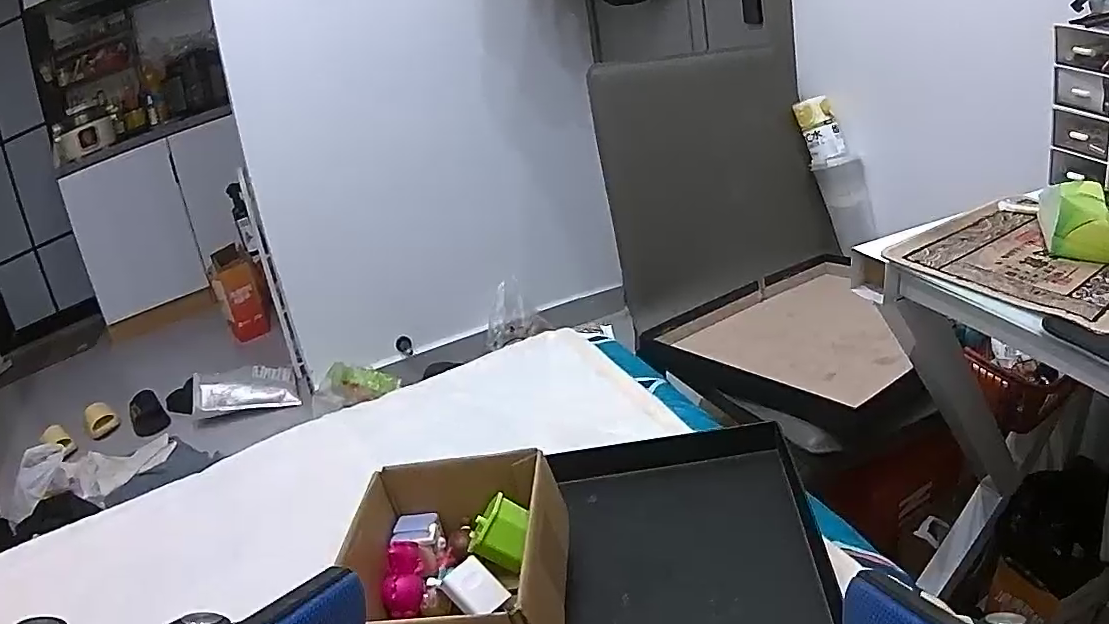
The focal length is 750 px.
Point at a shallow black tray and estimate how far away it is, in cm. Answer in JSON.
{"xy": [702, 566], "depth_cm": 63.2}
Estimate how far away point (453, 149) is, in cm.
181.9
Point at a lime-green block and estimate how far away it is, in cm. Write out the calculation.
Position in the image: (504, 531)
Opposite edges: (487, 562), (520, 504)
Apparent span = sqrt((520 - 487)^2 + (562 - 504)^2) = 67 px
Actual span: about 5.8 cm
Depth = focal length * actual span / apparent span = 750 * 5.8 / 67 = 64.9 cm
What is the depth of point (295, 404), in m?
1.975
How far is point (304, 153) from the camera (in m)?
1.653
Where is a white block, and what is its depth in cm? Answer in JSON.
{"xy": [479, 588], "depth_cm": 59.4}
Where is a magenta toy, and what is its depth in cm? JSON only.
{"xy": [404, 581], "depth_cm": 60.2}
